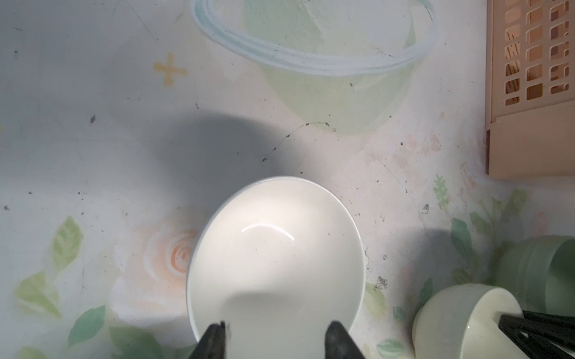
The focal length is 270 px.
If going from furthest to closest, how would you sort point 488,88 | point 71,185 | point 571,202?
point 571,202 > point 488,88 > point 71,185

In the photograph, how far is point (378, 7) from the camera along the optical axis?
285 millimetres

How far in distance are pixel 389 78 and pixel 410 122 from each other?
50 mm

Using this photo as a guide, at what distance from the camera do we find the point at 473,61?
1.131 ft

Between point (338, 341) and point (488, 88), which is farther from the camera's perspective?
point (488, 88)

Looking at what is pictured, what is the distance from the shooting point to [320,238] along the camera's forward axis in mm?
211

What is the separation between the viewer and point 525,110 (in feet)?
1.025

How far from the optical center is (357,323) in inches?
10.49

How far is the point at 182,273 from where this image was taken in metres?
0.202

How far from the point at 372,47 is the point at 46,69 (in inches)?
10.92

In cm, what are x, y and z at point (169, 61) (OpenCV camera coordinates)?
(-9.1, -8.4, 20.0)

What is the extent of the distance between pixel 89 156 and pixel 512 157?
418 mm

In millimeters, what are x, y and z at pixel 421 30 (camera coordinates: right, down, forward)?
(150, -159, 310)

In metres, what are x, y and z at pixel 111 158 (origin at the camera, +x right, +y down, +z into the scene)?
(-0.125, -0.014, 0.184)

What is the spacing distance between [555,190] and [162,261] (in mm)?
531

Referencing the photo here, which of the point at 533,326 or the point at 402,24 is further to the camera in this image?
the point at 402,24

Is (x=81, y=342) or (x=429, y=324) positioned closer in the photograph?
(x=81, y=342)

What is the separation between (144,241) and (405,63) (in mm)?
301

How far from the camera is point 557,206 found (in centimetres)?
41.5

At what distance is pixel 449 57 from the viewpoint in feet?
1.073

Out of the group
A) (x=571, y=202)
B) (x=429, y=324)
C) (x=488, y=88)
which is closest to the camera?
(x=429, y=324)

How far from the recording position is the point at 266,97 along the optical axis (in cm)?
23.1

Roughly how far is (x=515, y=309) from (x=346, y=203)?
18.3cm
